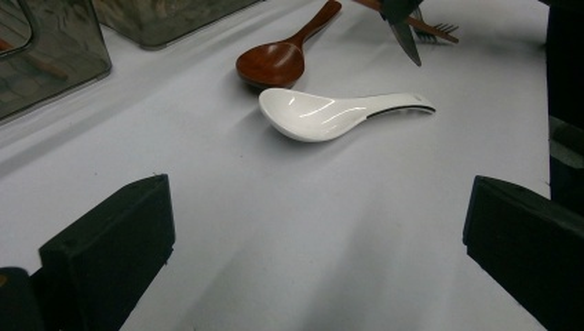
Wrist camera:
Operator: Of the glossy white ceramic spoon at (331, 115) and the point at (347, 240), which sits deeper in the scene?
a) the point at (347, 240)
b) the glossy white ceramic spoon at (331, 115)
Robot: b
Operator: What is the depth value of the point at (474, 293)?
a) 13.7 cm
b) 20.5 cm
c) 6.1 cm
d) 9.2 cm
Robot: a
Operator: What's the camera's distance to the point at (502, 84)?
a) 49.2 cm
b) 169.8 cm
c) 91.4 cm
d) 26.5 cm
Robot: d
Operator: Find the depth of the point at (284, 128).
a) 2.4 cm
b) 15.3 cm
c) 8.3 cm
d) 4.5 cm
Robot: b
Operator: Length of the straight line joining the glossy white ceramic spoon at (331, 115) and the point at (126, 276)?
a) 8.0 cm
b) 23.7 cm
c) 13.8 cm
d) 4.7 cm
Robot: c
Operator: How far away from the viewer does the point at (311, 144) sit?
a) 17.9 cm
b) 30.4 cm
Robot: a
